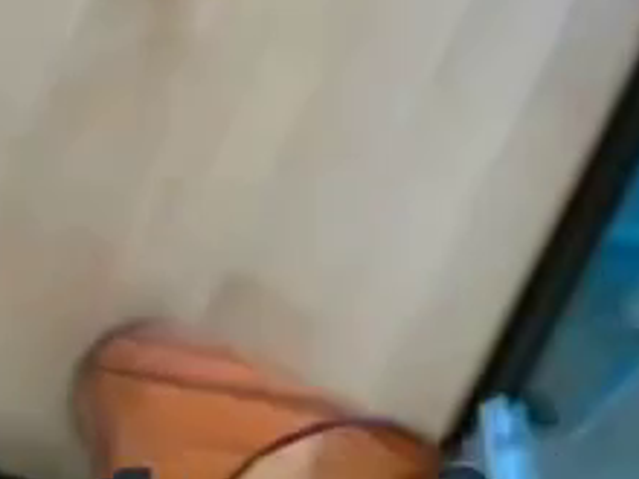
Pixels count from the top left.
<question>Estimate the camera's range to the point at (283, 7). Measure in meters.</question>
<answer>0.379m.</answer>
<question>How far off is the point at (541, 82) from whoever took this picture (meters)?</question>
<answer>0.449m.</answer>
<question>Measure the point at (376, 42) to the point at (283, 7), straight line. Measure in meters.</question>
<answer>0.045m.</answer>
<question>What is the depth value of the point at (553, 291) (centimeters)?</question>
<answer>46.5cm.</answer>
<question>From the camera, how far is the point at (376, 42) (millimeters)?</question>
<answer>403mm.</answer>
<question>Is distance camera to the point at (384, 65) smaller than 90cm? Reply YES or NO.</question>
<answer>YES.</answer>
